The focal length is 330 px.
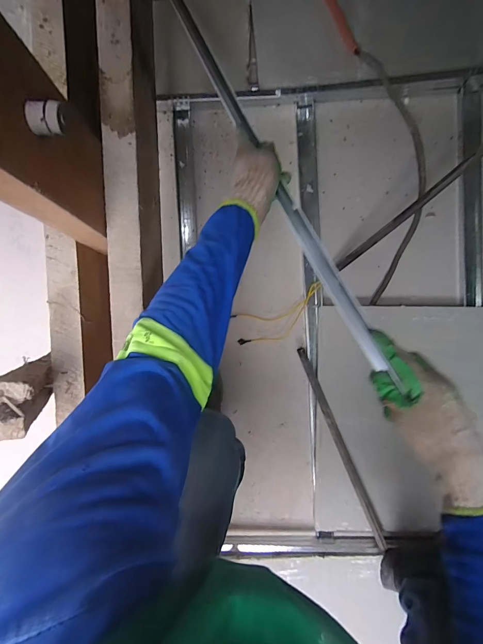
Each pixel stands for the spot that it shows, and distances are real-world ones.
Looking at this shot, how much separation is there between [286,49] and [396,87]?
30.1 centimetres

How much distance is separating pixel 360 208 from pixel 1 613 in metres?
0.971

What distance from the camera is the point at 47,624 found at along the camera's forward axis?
112mm

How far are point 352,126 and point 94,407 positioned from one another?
37.60 inches

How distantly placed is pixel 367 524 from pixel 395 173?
37.03 inches

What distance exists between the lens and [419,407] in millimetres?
336

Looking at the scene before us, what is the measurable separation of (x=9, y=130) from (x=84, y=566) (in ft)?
0.919

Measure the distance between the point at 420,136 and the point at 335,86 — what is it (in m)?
0.268

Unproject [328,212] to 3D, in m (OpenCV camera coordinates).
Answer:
(0.237, -0.297, 0.884)

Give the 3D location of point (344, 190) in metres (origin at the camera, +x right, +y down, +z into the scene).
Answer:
(0.281, -0.358, 0.885)

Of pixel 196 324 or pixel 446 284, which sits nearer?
pixel 196 324

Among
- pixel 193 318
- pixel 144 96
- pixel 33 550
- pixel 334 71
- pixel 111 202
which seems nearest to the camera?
pixel 33 550

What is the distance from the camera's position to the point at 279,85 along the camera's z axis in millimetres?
847

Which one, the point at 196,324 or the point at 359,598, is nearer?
the point at 196,324

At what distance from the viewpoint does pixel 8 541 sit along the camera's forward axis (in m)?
0.137

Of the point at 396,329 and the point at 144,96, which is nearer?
the point at 144,96

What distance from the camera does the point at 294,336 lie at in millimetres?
894

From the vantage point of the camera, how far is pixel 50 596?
0.388ft

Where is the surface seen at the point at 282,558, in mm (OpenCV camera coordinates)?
(113, 648, 896)

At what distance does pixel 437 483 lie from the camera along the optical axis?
1.060 ft

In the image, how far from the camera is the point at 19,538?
138 millimetres

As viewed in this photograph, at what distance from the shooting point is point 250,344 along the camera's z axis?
89.9 centimetres

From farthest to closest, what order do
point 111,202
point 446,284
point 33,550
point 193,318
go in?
point 446,284
point 111,202
point 193,318
point 33,550
